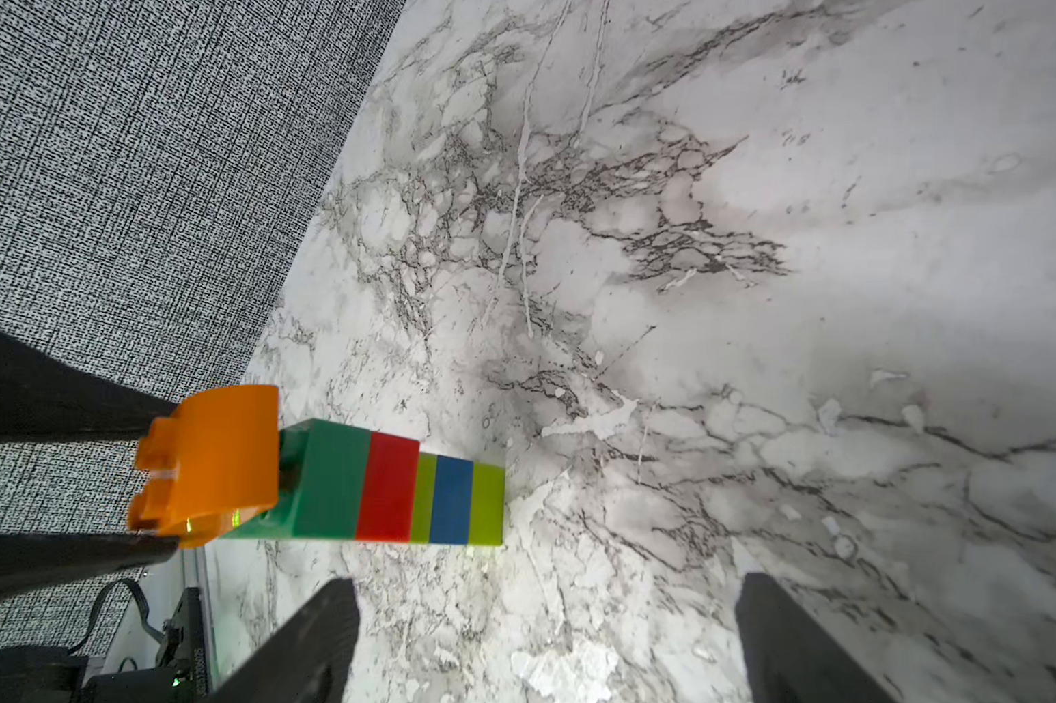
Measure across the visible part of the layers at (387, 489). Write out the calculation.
Actual size ≈ 1.7 cm
Edges: (364, 486), (414, 494)
Apparent size = √((414 - 364)² + (494 - 486)²) = 51 px
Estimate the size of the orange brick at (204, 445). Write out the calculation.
Actual size ≈ 3.8 cm
Edges: (204, 392), (204, 541)
Apparent size = 541 - 392 = 149 px
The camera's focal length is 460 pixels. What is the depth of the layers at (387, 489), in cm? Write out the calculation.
Depth = focal length × actual size / apparent size = 460 × 1.7 / 51 = 15.3 cm
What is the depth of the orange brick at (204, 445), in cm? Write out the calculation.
Depth = focal length × actual size / apparent size = 460 × 3.8 / 149 = 11.7 cm
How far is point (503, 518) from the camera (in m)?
0.205
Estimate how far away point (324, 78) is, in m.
0.573
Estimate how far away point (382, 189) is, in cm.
42.7
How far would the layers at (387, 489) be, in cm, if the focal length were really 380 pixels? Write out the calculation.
Depth = focal length × actual size / apparent size = 380 × 1.7 / 51 = 12.7 cm
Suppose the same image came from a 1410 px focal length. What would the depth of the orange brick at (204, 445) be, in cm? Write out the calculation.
Depth = focal length × actual size / apparent size = 1410 × 3.8 / 149 = 36.0 cm
